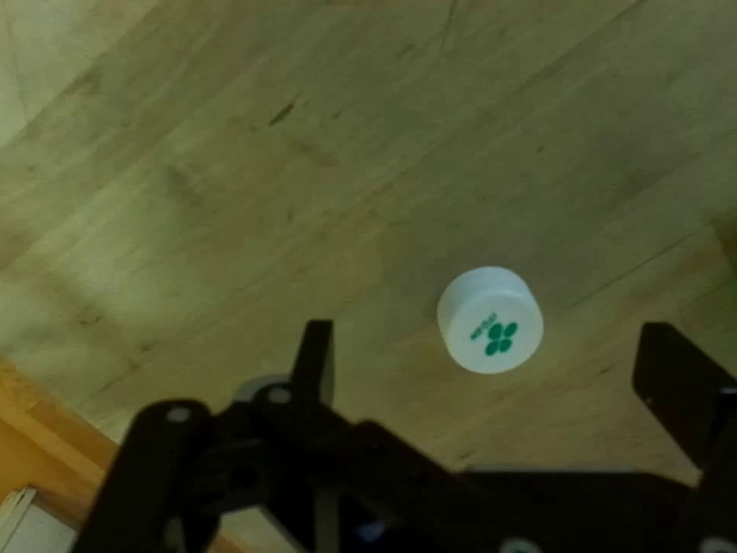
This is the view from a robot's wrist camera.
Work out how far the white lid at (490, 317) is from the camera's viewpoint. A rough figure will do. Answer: roughly 17 centimetres
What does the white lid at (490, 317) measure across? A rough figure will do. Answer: roughly 3 centimetres
